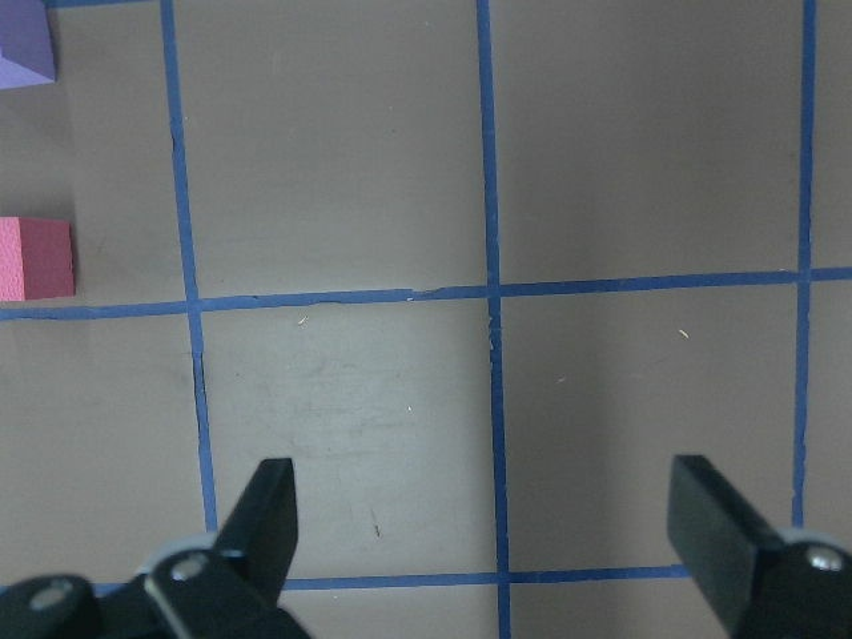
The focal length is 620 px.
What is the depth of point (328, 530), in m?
0.518
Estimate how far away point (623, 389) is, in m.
0.497
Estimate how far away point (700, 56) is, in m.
0.466
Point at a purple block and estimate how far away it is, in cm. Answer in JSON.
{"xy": [24, 33], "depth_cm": 44.8}
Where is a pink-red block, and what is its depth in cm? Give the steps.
Location: (36, 269)
Endpoints: (37, 220), (37, 298)
Span in the image = 298 - 220 = 78 px
Physical span ≈ 5.8 cm
Depth = focal length * physical span / span in the image = 620 * 5.8 / 78 = 46.1 cm
